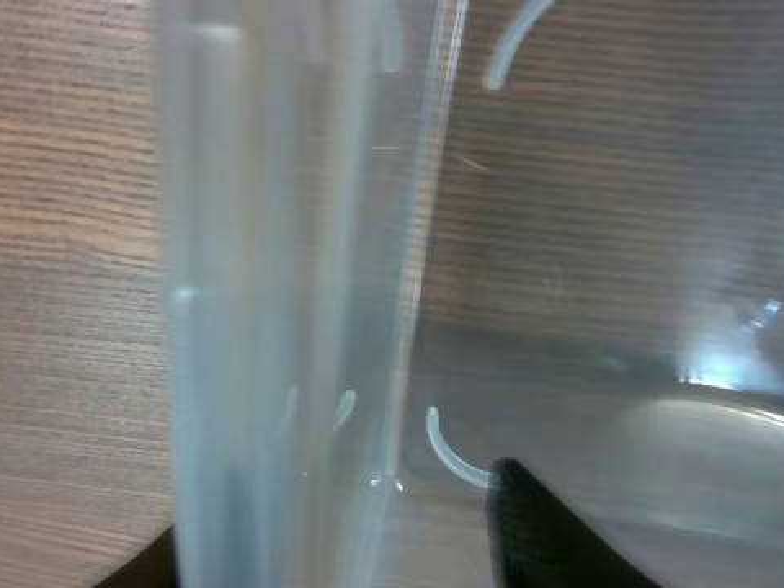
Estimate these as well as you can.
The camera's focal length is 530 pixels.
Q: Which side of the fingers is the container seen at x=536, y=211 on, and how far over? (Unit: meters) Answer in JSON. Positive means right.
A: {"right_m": 0.037}
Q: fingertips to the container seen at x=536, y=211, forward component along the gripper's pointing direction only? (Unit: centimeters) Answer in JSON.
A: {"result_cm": 5.3}
